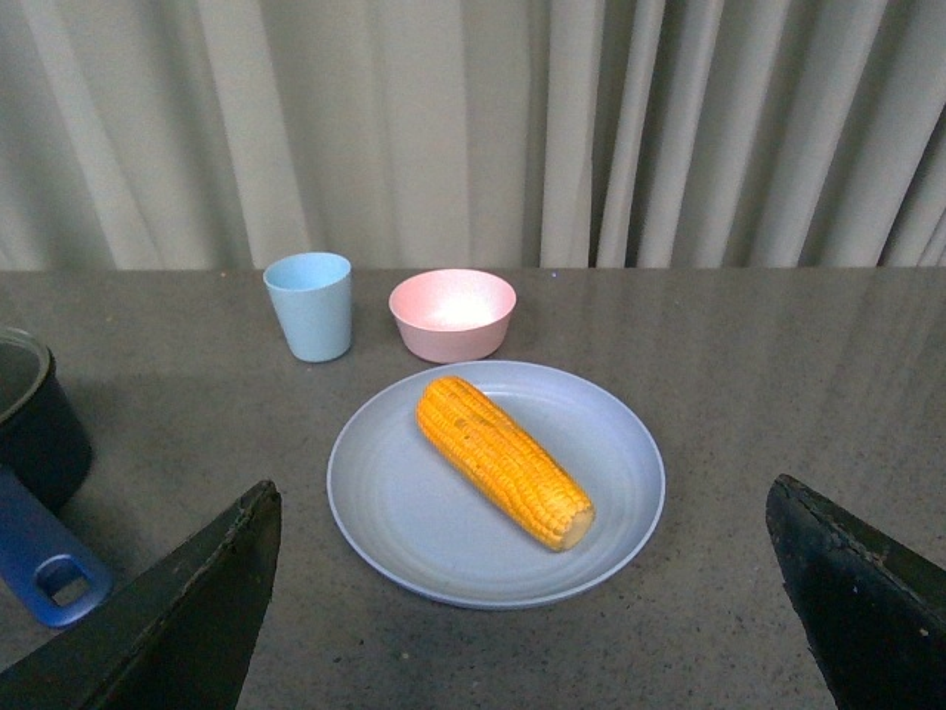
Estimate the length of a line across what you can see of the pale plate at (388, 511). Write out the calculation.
Actual span ≈ 21.8 cm
Edges: (327, 484), (665, 484)
Span in the image = 665 - 327 = 338 px
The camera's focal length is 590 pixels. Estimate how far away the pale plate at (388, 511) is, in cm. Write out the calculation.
Depth = focal length × actual span / span in the image = 590 × 21.8 / 338 = 38.1 cm
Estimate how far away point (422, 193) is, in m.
0.658
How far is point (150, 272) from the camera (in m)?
0.714
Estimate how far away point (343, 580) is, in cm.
35.1
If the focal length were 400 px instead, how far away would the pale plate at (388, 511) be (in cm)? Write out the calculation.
Depth = focal length × actual span / span in the image = 400 × 21.8 / 338 = 25.8 cm
